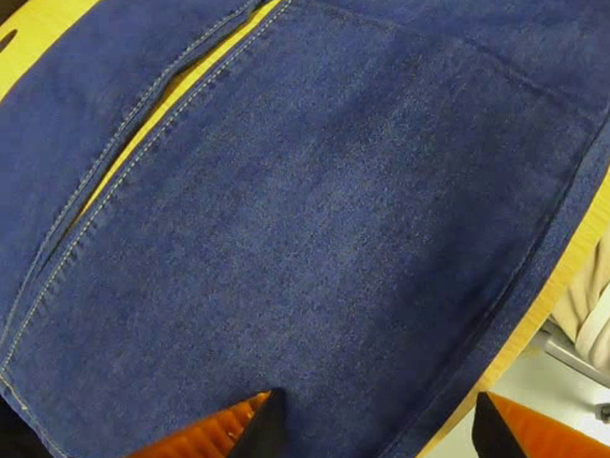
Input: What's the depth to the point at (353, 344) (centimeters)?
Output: The estimated depth of the point at (353, 344) from the camera is 13.9 cm.
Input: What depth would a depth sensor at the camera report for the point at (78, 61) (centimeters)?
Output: The estimated depth of the point at (78, 61) from the camera is 23.5 cm.
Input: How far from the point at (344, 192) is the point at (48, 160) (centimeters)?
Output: The 3D distance between the point at (48, 160) and the point at (344, 192) comes to 19.5 cm.
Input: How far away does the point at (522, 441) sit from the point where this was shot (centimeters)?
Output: The point at (522, 441) appears at a camera distance of 8.7 cm.
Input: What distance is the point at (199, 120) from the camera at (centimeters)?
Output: The distance between the lens and the point at (199, 120) is 18.5 cm.
